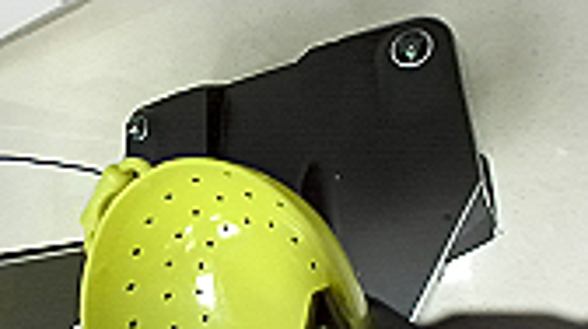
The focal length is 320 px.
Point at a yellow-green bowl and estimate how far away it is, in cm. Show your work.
Location: (211, 253)
Edges: (85, 243), (337, 243)
Apparent size = 337 − 85 = 252 px
Physical size ≈ 11.6 cm
Distance from the camera = focal length × physical size / apparent size = 320 × 11.6 / 252 = 14.7 cm
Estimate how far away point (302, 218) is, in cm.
14.5
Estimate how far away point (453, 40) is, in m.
0.42
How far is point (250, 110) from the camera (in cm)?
60.1
